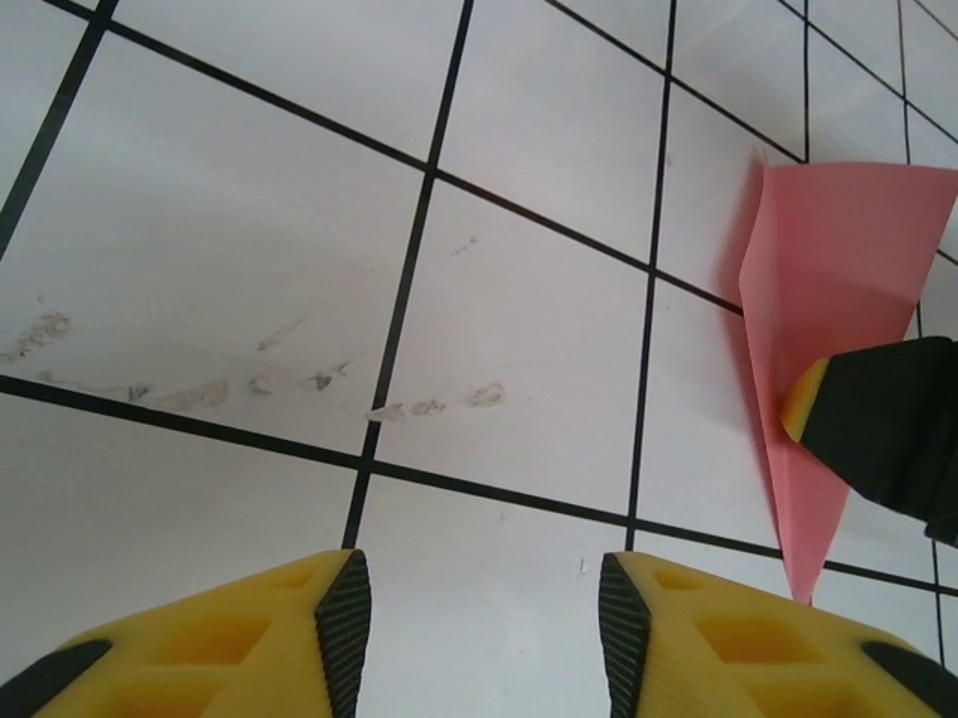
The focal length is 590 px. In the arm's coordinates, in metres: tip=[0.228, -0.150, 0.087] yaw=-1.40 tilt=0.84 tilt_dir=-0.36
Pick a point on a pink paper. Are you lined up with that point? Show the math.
Pink paper: pixel (846, 235)
Spot straight below the gripper: (338, 547)
Gap right in the picture ≈ 0.221 m
Gap up in the picture ≈ 0.131 m
Picture right, in the arm's axes = (cos(yaw), sin(yaw)) = (cos(-1.40), sin(-1.40)) = (0.170, -0.985)
Picture up, in the arm's axes = (-sin(yaw), cos(yaw)) = (0.985, 0.170)
Move = gap right · picture right + gap up · picture up = 0.221 · (0.170, -0.985) + 0.131 · (0.985, 0.170) = (0.167, -0.195) m
New position = tip + move = (0.228, -0.150) + (0.167, -0.195) = (0.395, -0.345) m
Length of the move = √(0.167² + (-0.195)²) = 0.257 m
Lined up (within 0.02 m)? 0.257 ≥ 0.02, so no
